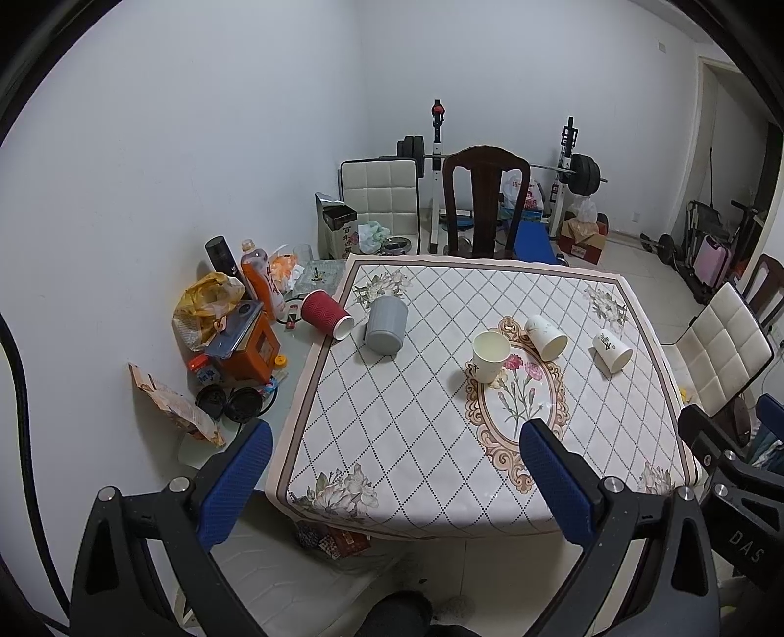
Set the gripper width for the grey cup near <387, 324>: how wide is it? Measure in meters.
about 0.078 meters
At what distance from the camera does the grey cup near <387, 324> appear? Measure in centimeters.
about 59.3 centimeters
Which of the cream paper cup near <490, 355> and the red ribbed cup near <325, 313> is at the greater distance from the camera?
the red ribbed cup
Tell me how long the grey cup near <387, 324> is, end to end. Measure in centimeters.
about 12.7 centimeters
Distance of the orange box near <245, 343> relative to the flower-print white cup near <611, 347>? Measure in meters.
about 0.758 meters
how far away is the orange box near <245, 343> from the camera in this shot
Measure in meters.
about 0.528 meters
